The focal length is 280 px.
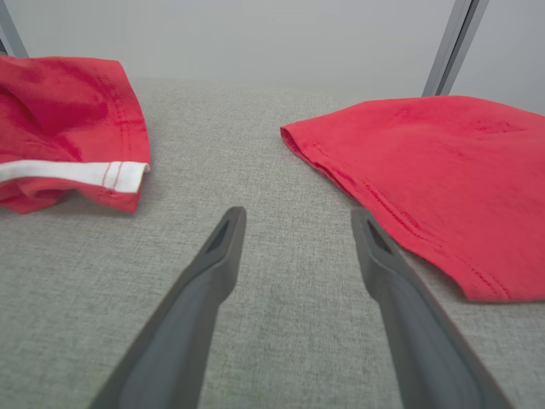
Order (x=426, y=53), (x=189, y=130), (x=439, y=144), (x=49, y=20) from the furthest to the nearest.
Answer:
(x=49, y=20) → (x=426, y=53) → (x=189, y=130) → (x=439, y=144)

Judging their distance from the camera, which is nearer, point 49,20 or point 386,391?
point 386,391

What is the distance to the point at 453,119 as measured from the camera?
23.0 cm

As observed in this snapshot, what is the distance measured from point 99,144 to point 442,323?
228mm

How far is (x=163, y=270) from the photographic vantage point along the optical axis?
5.88 inches

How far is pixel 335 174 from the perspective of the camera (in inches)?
7.40

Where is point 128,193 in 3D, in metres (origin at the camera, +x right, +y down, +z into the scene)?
(-0.080, -0.006, 0.164)

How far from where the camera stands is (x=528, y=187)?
0.149 m

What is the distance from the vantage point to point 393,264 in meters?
0.075

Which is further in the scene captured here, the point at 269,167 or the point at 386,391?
the point at 269,167

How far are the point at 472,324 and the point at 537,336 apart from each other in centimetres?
3.2

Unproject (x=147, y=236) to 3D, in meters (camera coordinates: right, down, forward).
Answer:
(-0.070, 0.018, 0.165)

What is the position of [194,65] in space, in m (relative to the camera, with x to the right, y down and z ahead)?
(-0.183, -0.329, 0.663)

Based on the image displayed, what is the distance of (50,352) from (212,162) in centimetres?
13.8

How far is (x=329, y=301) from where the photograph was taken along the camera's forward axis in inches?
5.26

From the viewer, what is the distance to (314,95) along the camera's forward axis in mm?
328

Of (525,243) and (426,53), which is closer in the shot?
(525,243)

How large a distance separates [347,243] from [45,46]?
0.940 metres

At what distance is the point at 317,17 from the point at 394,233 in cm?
54.6

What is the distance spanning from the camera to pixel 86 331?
130 millimetres

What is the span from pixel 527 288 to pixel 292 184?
0.145 m

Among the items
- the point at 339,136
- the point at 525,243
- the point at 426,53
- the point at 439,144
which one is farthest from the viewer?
the point at 426,53

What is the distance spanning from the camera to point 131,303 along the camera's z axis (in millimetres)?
138
